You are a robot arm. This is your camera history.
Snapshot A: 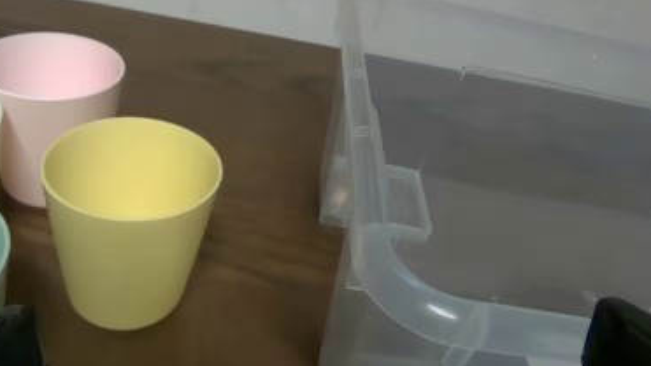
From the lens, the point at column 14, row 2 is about 53 cm away.
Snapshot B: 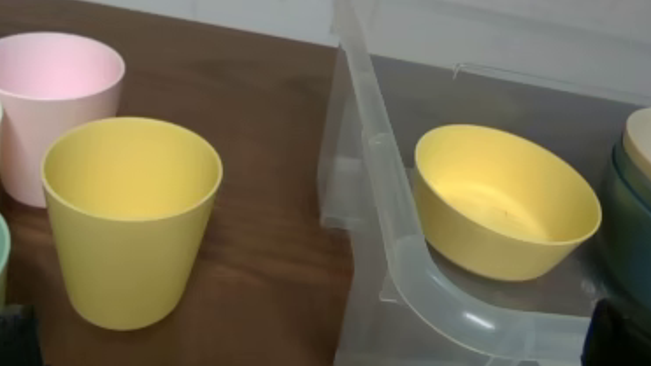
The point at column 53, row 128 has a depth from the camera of 29 cm.
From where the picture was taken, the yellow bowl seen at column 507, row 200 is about 42 cm away.
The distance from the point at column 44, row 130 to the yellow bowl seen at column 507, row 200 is 31 cm.
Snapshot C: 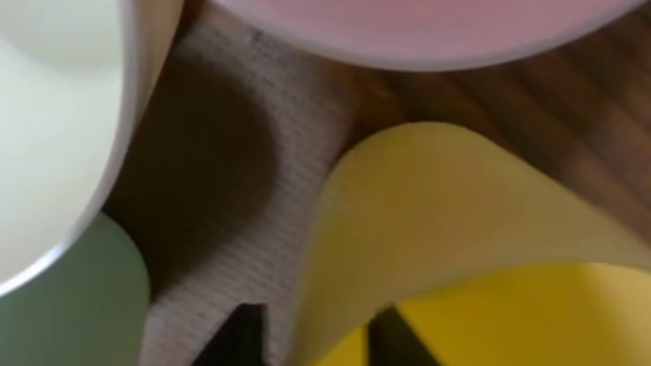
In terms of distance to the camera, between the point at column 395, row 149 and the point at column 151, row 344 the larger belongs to the point at column 151, row 344.
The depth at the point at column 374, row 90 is 15 cm.
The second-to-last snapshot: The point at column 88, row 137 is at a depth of 27 cm.
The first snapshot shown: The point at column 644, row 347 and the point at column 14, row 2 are 60 cm apart.
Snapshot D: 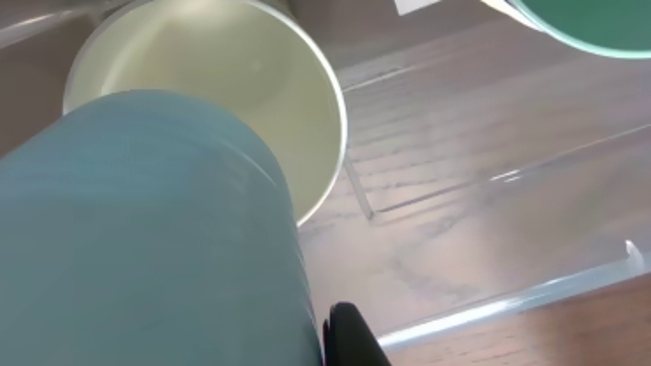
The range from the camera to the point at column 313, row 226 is 28 cm.
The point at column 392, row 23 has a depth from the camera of 23 cm.
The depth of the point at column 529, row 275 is 30 cm.
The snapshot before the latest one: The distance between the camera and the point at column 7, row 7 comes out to 14 cm.
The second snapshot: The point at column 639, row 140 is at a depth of 38 cm.
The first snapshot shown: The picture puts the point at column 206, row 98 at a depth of 47 cm.
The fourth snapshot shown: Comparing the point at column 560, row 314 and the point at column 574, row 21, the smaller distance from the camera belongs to the point at column 574, row 21.
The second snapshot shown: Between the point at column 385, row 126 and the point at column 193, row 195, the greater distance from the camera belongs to the point at column 193, row 195.
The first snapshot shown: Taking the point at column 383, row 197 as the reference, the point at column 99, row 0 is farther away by 38 cm.
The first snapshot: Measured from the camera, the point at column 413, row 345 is 19 cm away.
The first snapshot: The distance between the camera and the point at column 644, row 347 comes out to 8 cm.
